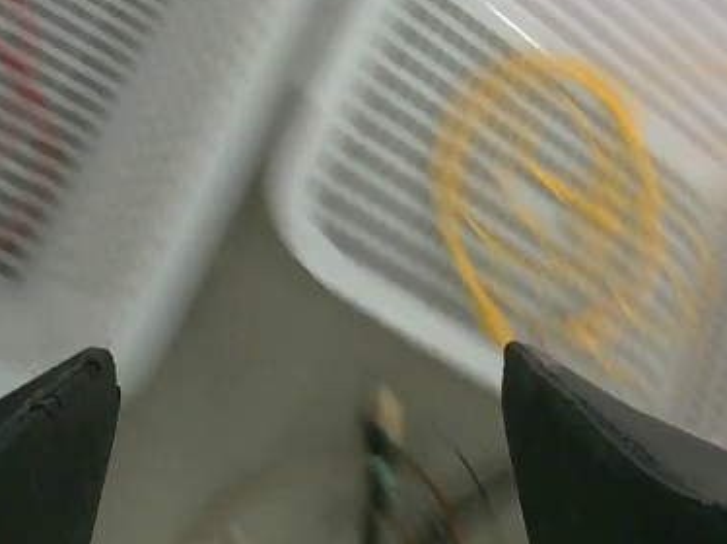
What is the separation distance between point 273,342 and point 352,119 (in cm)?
12.5

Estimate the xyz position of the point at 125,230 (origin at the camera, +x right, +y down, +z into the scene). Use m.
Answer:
(-0.110, -0.019, 0.343)

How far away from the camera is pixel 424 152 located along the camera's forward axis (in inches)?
16.73

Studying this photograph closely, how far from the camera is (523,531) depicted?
1.444 ft

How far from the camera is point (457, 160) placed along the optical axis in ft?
1.42

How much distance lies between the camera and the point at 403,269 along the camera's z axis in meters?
0.41

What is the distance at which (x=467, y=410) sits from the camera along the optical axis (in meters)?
0.43

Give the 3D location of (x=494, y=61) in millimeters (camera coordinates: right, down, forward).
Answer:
(77, -124, 454)

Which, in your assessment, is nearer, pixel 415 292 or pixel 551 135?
pixel 415 292

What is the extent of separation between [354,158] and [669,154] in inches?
9.12

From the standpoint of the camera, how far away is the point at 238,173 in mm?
376

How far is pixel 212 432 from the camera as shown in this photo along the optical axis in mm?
361

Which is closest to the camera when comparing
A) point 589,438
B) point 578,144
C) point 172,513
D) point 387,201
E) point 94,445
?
point 589,438

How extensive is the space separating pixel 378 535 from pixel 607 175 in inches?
10.25

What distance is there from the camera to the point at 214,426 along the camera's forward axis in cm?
36.1

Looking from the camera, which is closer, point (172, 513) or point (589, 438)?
point (589, 438)

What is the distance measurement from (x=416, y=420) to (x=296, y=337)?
0.08m

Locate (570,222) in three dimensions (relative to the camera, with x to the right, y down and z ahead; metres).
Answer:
(0.124, -0.030, 0.470)

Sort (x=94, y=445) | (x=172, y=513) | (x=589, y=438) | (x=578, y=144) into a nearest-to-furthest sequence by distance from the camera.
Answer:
(x=589, y=438), (x=94, y=445), (x=172, y=513), (x=578, y=144)

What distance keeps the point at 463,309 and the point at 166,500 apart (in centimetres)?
18.8

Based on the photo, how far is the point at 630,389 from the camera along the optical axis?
1.580 feet

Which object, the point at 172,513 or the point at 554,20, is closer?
the point at 172,513

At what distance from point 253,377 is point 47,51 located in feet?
0.59
